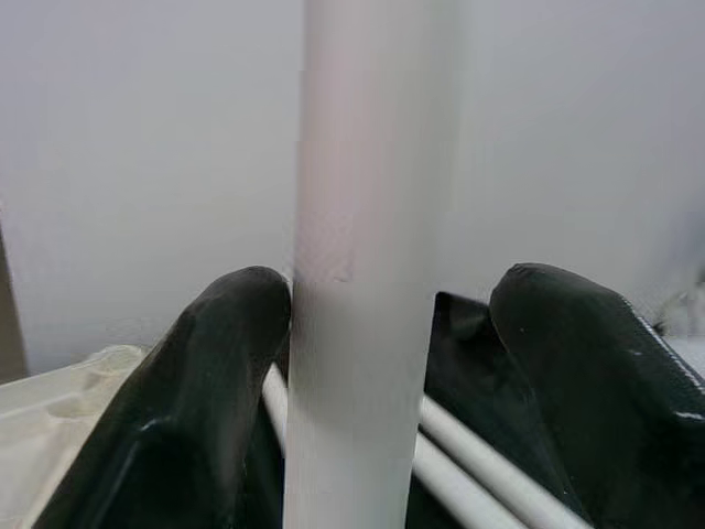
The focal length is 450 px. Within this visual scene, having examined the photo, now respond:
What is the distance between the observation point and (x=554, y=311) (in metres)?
0.08

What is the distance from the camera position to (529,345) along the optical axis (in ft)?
0.28

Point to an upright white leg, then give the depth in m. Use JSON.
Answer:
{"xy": [369, 265], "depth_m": 0.089}

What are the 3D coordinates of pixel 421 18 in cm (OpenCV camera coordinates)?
(1.1, -4.4, 7.9)

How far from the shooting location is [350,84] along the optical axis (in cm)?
8.2

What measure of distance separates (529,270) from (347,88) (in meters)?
0.05

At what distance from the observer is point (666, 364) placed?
0.198ft

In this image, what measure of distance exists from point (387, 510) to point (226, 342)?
6.4 centimetres

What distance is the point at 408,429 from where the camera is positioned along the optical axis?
0.10 meters

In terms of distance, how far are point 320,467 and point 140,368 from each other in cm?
5.2

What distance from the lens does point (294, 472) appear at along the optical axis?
0.10m

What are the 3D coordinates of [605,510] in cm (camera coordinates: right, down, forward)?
(3.5, 3.5, 6.4)

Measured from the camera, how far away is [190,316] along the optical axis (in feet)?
0.23

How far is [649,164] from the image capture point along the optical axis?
867 millimetres

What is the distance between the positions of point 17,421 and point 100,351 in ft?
0.32
